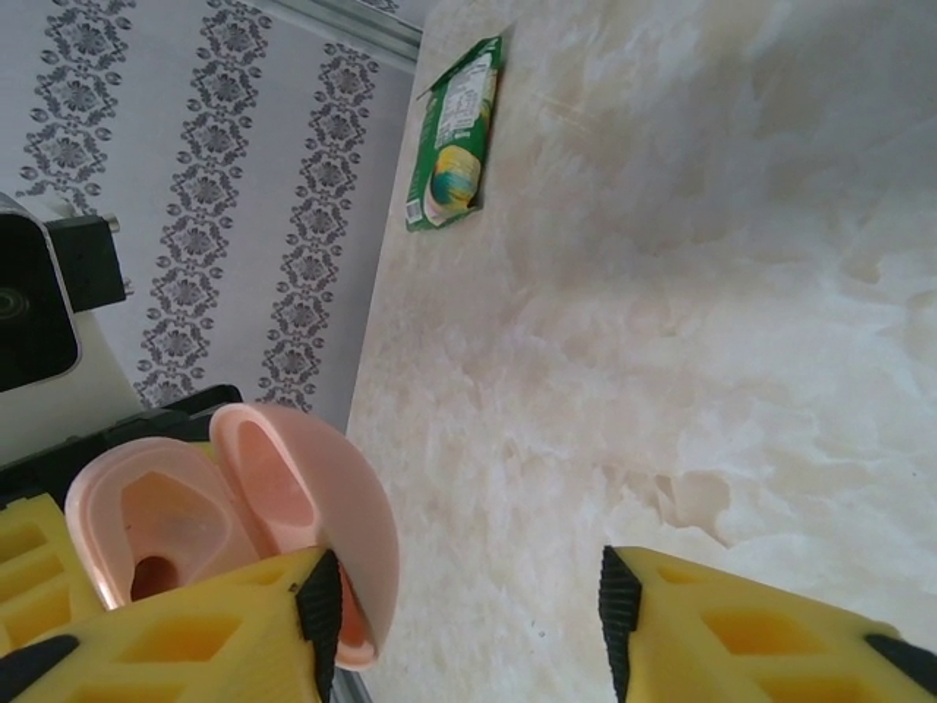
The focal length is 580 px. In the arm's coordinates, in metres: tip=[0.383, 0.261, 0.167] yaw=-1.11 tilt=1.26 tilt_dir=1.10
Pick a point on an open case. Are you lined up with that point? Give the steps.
Open case: at (236, 506)
Going straight down, the gripper lands at: (472, 575)
Offset right in the image ≈ -0.024 m
Offset up in the image ≈ 0.012 m
Image right, in the arm's axes = (cos(yaw), sin(yaw)) = (cos(-1.11), sin(-1.11)) = (0.445, -0.896)
Image up, in the arm's axes = (-sin(yaw), cos(yaw)) = (0.896, 0.445)
Move = offset right × image right + offset up × image up = -0.024 × (0.445, -0.896) + 0.012 × (0.896, 0.445) = (0.000, 0.027) m
Target = tip + move = (0.383, 0.261) + (0.000, 0.027) = (0.383, 0.288) m
Length of the move = √(0.000² + 0.027²) = 0.027 m
Lined up (within 0.02 m)? 0.027 ≥ 0.02, so no
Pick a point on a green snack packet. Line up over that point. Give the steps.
Green snack packet: at (457, 132)
Going straight down, the gripper lands at: (472, 575)
Offset right in the image ≈ -0.234 m
Offset up in the image ≈ 0.360 m
Image right, in the arm's axes = (cos(yaw), sin(yaw)) = (cos(-1.11), sin(-1.11)) = (0.445, -0.896)
Image up, in the arm's axes = (-sin(yaw), cos(yaw)) = (0.896, 0.445)
Move = offset right × image right + offset up × image up = -0.234 × (0.445, -0.896) + 0.360 × (0.896, 0.445) = (0.218, 0.370) m
Target = tip + move = (0.383, 0.261) + (0.218, 0.370) = (0.601, 0.631) m
Length of the move = √(0.218² + 0.370²) = 0.429 m
Already lined up (within 0.02 m)? 0.429 ≥ 0.02, so no
